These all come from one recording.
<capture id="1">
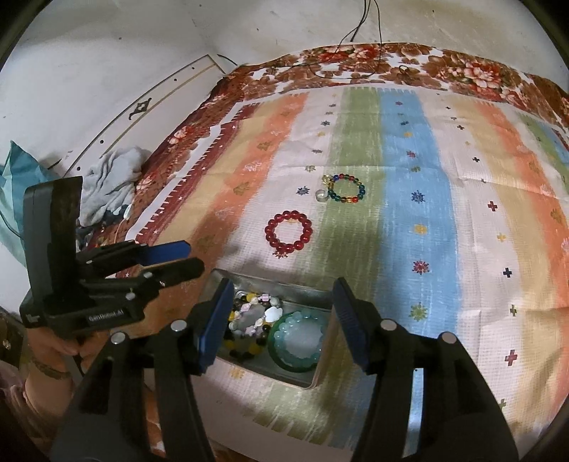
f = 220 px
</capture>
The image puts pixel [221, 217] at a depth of 388 mm.
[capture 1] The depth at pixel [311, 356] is 213 mm.
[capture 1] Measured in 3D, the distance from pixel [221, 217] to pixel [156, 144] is 690 mm.
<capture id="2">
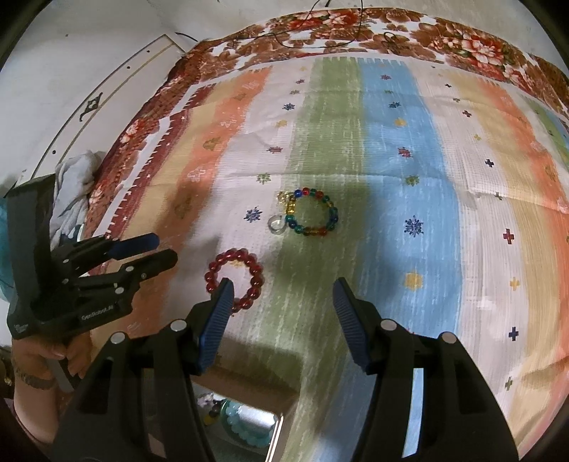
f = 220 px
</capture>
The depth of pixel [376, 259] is 207 mm.
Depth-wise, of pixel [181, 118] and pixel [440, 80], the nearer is pixel [440, 80].
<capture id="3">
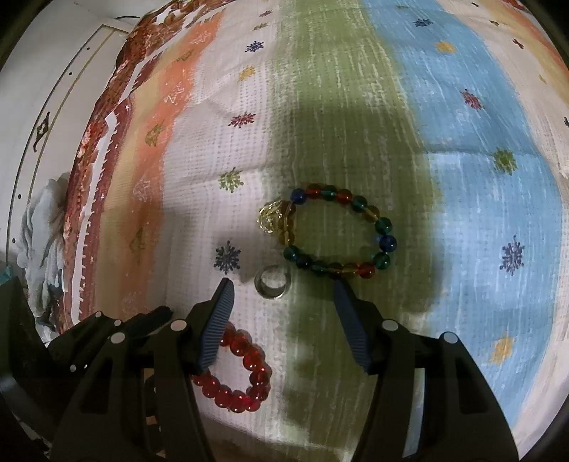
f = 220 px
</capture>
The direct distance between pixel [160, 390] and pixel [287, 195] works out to 123 mm.
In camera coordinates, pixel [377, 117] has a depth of 121 mm.
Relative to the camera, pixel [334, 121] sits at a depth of 133 mm.
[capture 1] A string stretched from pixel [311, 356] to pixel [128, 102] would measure 1108 mm.
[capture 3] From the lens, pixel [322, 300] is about 119 mm away.
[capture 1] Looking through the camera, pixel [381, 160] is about 356 mm away.
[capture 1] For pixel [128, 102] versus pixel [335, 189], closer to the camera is pixel [335, 189].
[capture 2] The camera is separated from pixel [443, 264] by 180 mm.
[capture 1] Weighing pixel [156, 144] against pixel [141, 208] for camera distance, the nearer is pixel [141, 208].
